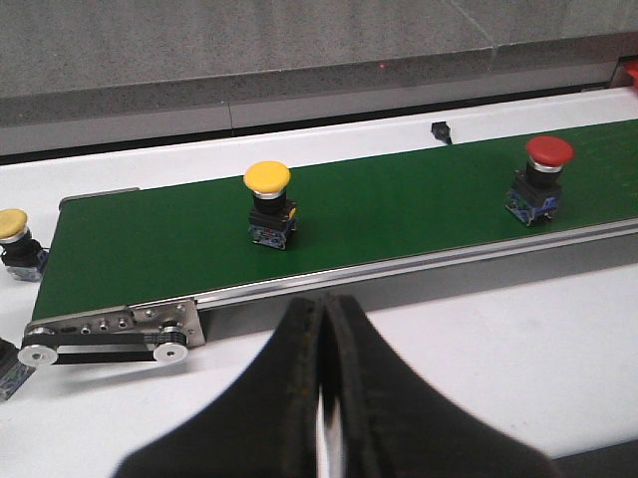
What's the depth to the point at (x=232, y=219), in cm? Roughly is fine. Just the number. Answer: 47
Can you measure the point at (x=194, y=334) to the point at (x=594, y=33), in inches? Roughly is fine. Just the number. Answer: 26
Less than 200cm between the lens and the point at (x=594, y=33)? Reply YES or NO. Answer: YES.
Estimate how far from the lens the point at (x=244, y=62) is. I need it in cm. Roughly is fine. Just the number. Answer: 65
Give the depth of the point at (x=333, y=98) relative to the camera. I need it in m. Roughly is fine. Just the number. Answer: 0.68
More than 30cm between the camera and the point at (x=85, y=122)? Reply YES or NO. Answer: YES.
